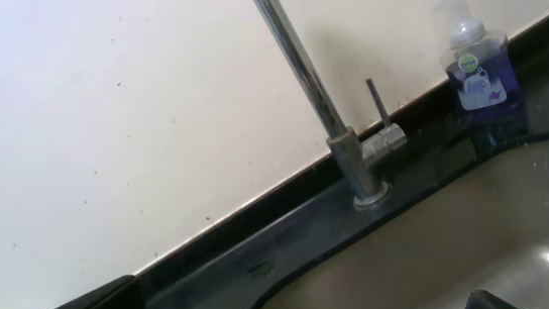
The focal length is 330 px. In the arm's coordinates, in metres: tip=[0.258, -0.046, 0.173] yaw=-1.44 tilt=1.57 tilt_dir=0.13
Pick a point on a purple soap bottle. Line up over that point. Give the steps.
Purple soap bottle: pixel (481, 75)
Spot straight below the gripper: below the picture
Error right in the picture ≈ 0.185 m
Error up in the picture ≈ 0.367 m
Picture right, in the arm's axes = (cos(yaw), sin(yaw)) = (cos(-1.44), sin(-1.44)) = (0.130, -0.991)
Picture up, in the arm's axes = (-sin(yaw), cos(yaw)) = (0.991, 0.130)
Move = error right × picture right + error up × picture up = 0.185 × (0.130, -0.991) + 0.367 × (0.991, 0.130) = (0.388, -0.136) m
Target = tip + move = (0.258, -0.046) + (0.388, -0.136) = (0.646, -0.182) m
Distance to move = √(0.388² + (-0.136)²) = 0.411 m
Lined up before the move (within 0.02 m)? 0.411 ≥ 0.02, so no
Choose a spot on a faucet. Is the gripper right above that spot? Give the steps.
Faucet: pixel (330, 112)
Spot straight below the gripper: below the picture
Error right in the picture ≈ 0.002 m
Error up in the picture ≈ 0.308 m
Picture right, in the arm's axes = (cos(yaw), sin(yaw)) = (cos(-1.44), sin(-1.44)) = (0.130, -0.991)
Picture up, in the arm's axes = (-sin(yaw), cos(yaw)) = (0.991, 0.130)
Move = error right × picture right + error up × picture up = 0.002 × (0.130, -0.991) + 0.308 × (0.991, 0.130) = (0.305, 0.038) m
Target = tip + move = (0.258, -0.046) + (0.305, 0.038) = (0.563, -0.008) m
Distance to move = √(0.305² + 0.038²) = 0.307 m
Lined up (within 0.02 m)? 0.307 ≥ 0.02, so no
